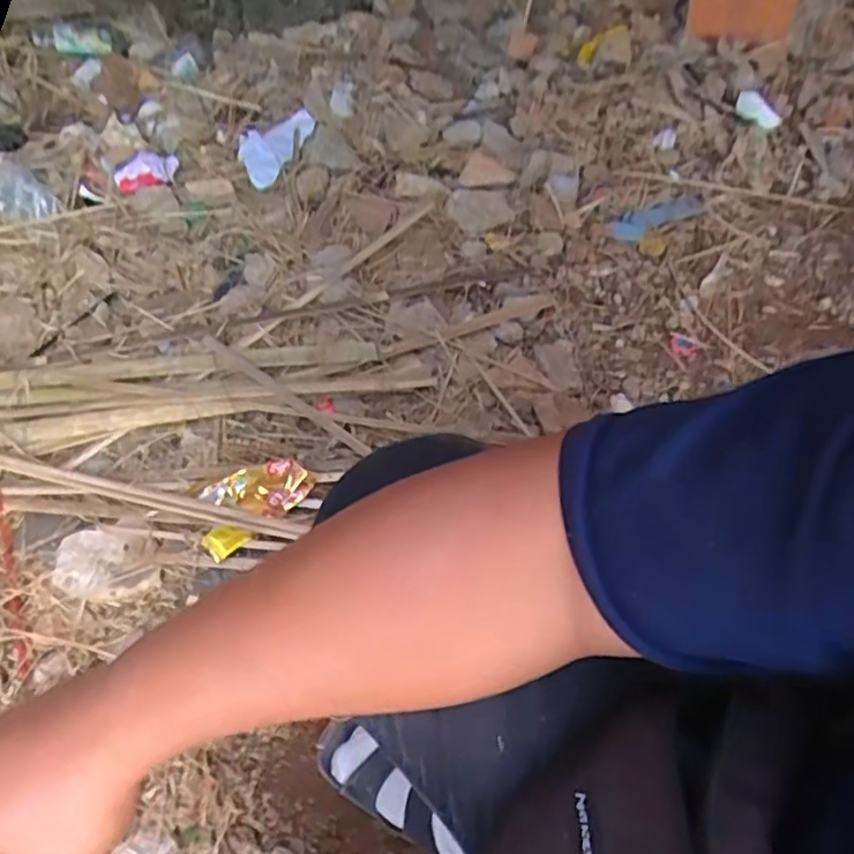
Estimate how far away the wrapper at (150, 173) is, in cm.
113.0
